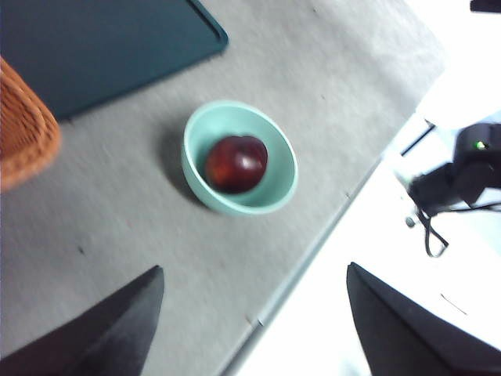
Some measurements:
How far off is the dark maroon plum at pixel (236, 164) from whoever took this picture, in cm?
Estimated at 33.6 centimetres.
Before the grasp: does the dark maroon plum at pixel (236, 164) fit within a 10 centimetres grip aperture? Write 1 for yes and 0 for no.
1
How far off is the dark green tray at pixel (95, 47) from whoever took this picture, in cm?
36.9 centimetres.
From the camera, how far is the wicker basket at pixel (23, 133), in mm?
255 millimetres from the camera.
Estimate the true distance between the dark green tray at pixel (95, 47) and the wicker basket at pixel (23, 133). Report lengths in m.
Looks like 0.156 metres.
